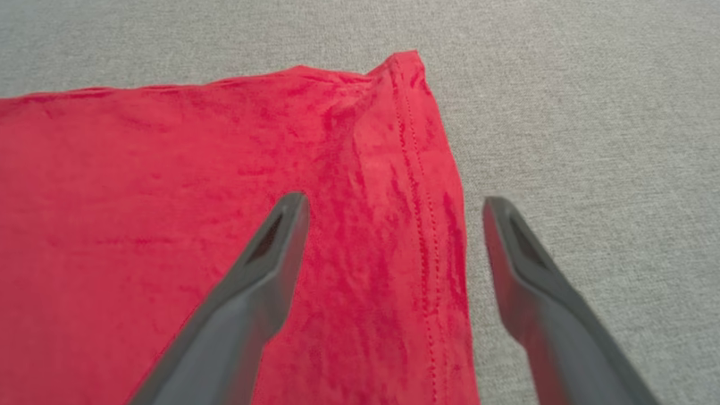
Q1. Compared with the surface at [188, 83], is the surface at [327, 367] farther from the camera?
A1. nope

Q2. I need the actual distance from the surface at [188, 83] to the surface at [716, 44], not the on-screen one. Report lengths in millimeters.
A2. 306 millimetres

Q3. Compute the depth of the surface at [9, 112] in camera coordinates. Report lengths in millimeters.
A3. 211 millimetres

Q4. Could you figure out which of the surface at [716, 44] and the surface at [440, 170] is farther away?
A4. the surface at [716, 44]

